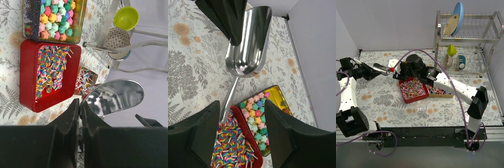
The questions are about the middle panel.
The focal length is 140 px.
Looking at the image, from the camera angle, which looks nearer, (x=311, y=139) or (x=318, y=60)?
(x=311, y=139)

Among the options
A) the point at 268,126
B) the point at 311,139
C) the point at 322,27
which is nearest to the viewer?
the point at 311,139

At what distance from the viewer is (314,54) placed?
61.3 cm

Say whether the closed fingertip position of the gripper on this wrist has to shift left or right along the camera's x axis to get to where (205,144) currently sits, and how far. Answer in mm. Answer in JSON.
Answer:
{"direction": "left", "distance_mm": 21}

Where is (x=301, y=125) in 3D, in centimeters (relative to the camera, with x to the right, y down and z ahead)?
(2.9, 2.5, 8.4)

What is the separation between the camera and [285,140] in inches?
2.99

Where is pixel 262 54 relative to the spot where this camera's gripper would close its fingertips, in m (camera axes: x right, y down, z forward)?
(0.024, -0.059, 0.035)

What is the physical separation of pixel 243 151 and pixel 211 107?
1.072 feet

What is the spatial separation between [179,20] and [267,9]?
1.185 feet

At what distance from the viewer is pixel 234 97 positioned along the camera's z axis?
17.52 inches

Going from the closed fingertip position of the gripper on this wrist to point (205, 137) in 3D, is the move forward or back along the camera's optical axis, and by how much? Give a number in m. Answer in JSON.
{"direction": "back", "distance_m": 0.058}

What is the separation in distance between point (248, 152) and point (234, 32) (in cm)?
33.8

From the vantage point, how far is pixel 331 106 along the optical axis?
0.57 m

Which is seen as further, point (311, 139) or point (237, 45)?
point (237, 45)

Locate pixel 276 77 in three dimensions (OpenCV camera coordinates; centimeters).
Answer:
(9.6, -2.4, 55.7)

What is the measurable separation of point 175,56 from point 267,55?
0.34m

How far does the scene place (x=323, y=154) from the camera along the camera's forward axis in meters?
0.05

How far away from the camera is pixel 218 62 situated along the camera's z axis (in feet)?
1.49

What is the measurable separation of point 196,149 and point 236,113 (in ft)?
1.08

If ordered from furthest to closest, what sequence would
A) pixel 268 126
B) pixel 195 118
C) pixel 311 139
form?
pixel 268 126 > pixel 195 118 > pixel 311 139

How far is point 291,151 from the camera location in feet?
0.21

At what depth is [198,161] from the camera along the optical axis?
0.08 metres

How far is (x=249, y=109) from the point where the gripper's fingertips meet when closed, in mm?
297

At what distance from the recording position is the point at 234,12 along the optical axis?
190 millimetres

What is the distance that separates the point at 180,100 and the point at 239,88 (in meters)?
0.18

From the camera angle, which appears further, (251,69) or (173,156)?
(251,69)

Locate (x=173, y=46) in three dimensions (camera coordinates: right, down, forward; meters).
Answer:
(-0.234, -0.113, 0.396)
